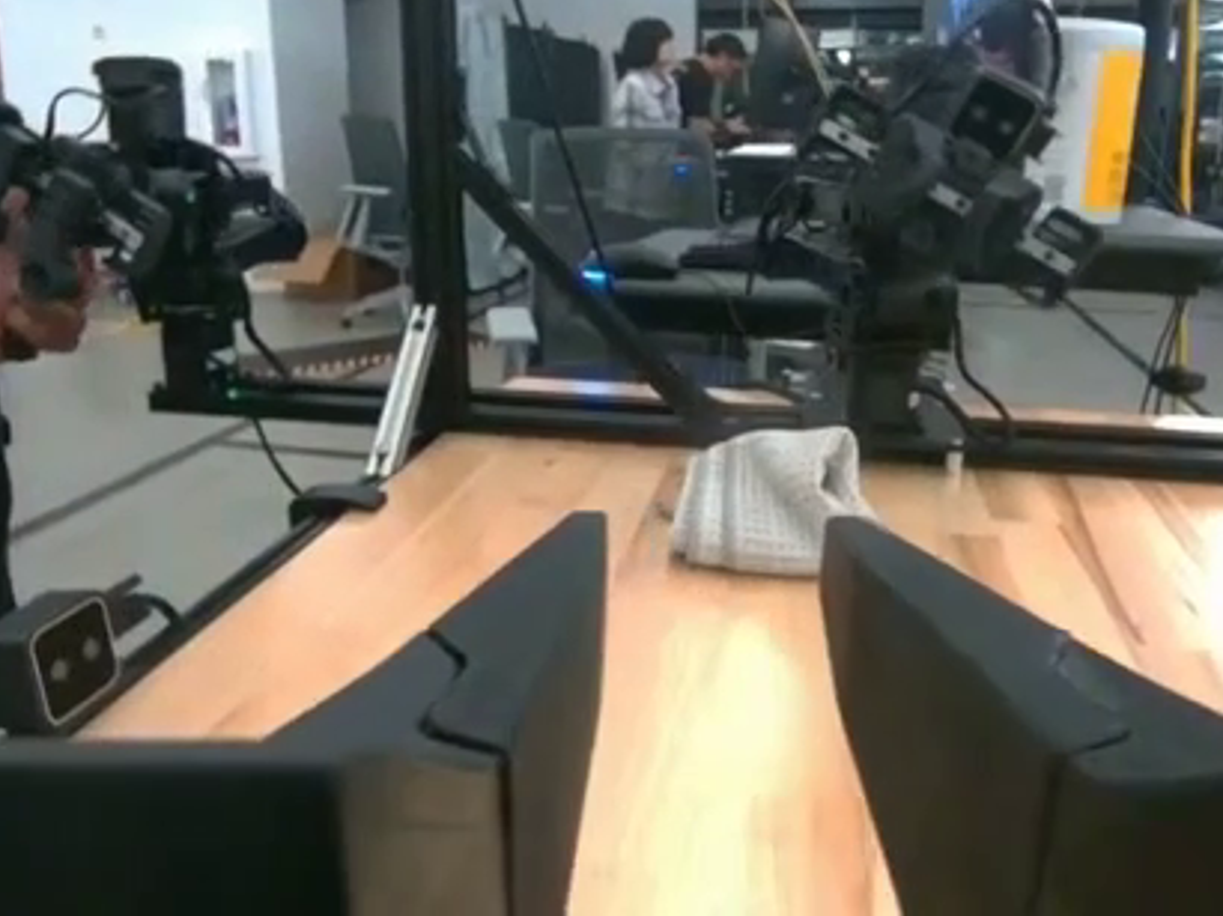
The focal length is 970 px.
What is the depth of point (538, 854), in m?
0.066
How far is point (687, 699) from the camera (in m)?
0.444
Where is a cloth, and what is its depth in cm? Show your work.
Pixel: (774, 481)
Opposite edges: (681, 501), (863, 501)
Size in pixels = 863 - 681 = 182 px
Real size: about 10.9 cm
Depth = focal length * real size / size in pixels = 970 * 10.9 / 182 = 58.1 cm
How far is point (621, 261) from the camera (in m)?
1.227
